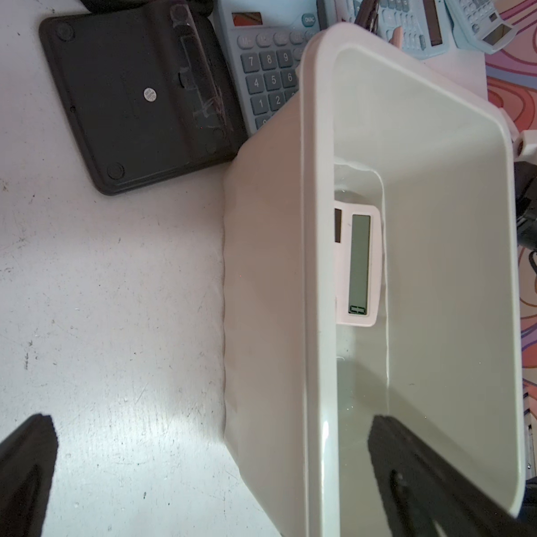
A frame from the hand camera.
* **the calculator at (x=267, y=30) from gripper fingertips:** 316 millimeters
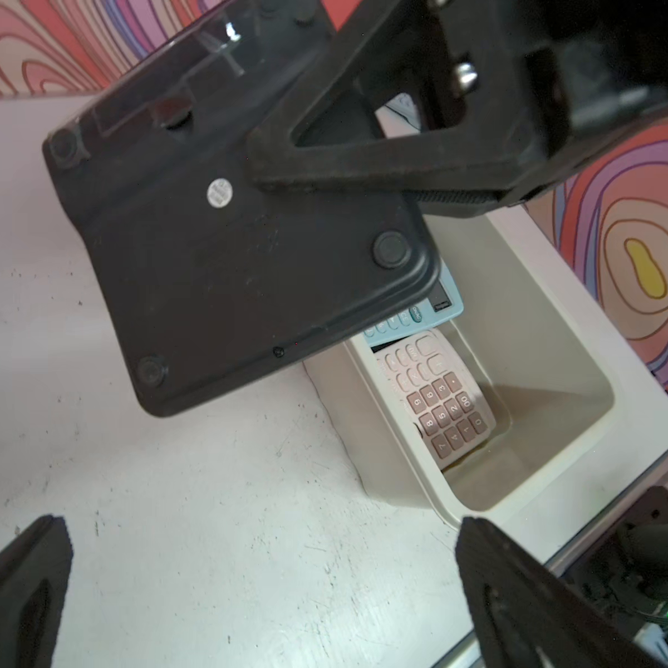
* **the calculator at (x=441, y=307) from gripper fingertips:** 340 millimeters
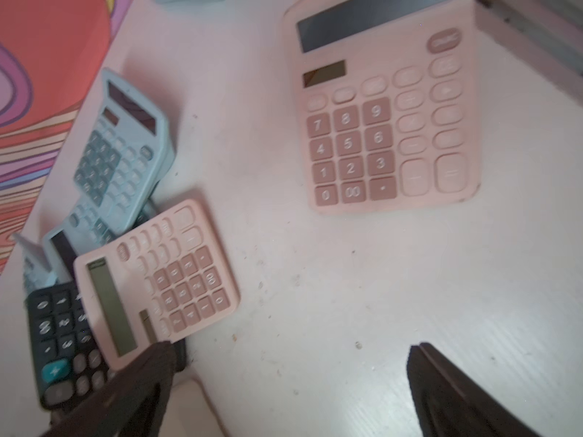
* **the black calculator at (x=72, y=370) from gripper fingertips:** 307 millimeters
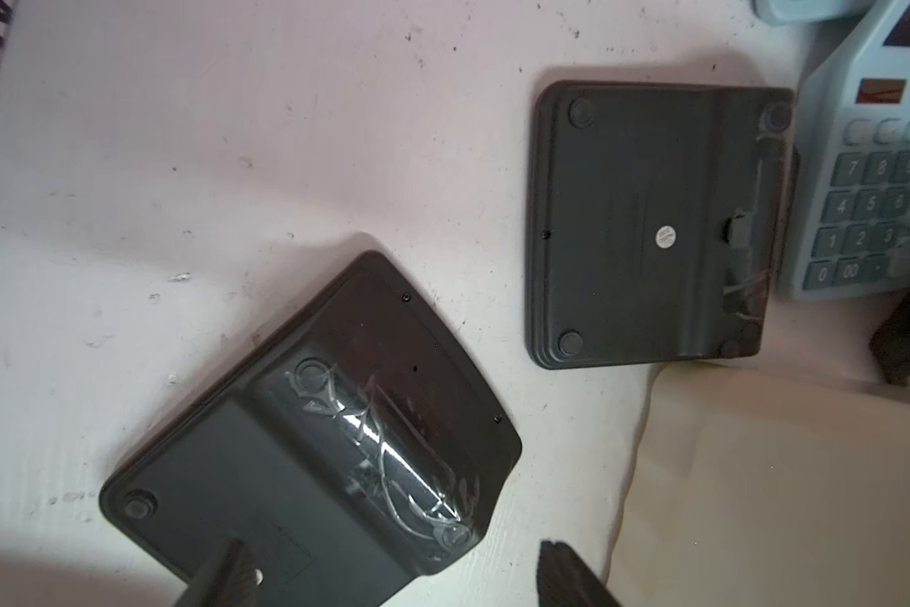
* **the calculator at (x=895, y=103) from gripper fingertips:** 303 millimeters
